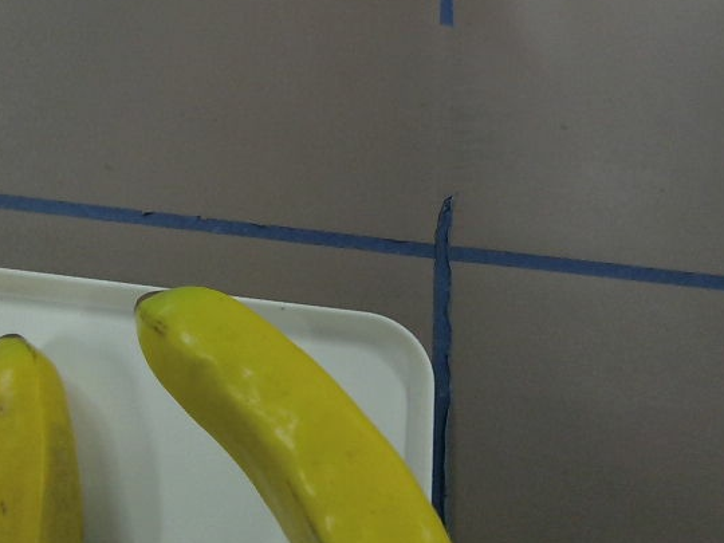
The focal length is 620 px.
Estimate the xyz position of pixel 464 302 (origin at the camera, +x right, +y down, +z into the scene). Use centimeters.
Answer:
(5.4, 1.6, 32.7)

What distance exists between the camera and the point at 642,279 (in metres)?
0.34

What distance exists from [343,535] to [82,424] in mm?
190

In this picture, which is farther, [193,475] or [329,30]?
[329,30]

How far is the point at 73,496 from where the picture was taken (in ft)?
0.81

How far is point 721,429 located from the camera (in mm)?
299

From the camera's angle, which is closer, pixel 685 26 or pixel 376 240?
pixel 376 240

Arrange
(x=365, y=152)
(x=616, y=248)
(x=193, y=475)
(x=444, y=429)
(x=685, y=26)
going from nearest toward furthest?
(x=193, y=475), (x=444, y=429), (x=616, y=248), (x=365, y=152), (x=685, y=26)

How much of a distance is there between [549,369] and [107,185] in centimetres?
25.9

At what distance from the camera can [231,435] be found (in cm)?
16.2

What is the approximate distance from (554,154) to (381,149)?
10.8 centimetres

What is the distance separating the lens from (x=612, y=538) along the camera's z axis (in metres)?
0.27

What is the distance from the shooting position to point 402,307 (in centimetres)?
32.3

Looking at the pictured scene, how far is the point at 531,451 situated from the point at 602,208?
6.24 inches

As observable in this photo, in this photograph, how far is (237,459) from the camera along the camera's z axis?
16.7cm

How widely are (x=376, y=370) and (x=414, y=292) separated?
5.1 centimetres

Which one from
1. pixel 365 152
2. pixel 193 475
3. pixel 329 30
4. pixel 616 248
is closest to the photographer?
pixel 193 475

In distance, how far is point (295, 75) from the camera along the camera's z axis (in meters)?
0.41

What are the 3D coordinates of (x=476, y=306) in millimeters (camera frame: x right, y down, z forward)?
(60, 18, 326)

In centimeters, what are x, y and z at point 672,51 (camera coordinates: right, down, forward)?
(22.8, -16.2, 45.6)

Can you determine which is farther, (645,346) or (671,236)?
(671,236)

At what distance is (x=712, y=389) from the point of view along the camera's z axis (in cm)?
31.0

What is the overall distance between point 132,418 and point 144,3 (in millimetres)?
310
